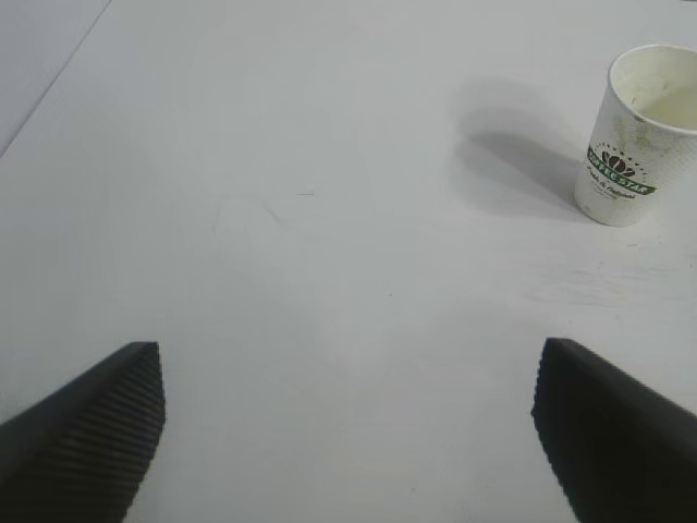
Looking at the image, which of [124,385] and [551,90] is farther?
[551,90]

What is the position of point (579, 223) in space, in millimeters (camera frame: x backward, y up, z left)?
(-452, 19, -179)

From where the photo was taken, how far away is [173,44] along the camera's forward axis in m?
0.604

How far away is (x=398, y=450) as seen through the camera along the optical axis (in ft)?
1.169

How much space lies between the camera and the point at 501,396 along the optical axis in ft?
1.227

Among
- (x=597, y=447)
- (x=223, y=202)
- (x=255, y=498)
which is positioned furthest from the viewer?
(x=223, y=202)

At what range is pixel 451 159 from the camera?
1.632 ft

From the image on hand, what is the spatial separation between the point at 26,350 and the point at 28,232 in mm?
109

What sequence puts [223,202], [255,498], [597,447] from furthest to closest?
[223,202]
[255,498]
[597,447]

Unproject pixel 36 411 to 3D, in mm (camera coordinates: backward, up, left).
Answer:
(-90, -26, 51)

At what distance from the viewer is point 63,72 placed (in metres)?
0.578

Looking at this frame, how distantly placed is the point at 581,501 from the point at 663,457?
3.3 centimetres

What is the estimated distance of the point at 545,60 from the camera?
1.874 ft

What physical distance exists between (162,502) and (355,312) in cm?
17.3

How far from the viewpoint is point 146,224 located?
463mm

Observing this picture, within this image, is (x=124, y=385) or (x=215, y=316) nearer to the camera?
(x=124, y=385)

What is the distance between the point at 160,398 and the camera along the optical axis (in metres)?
0.126

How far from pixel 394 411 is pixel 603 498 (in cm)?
27.8

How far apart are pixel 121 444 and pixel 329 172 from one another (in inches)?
15.78

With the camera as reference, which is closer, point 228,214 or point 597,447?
point 597,447

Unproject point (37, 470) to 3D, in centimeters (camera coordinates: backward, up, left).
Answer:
(-7.9, -3.1, 4.4)

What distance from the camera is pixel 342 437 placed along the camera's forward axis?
36.1cm

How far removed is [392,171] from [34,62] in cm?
38.1
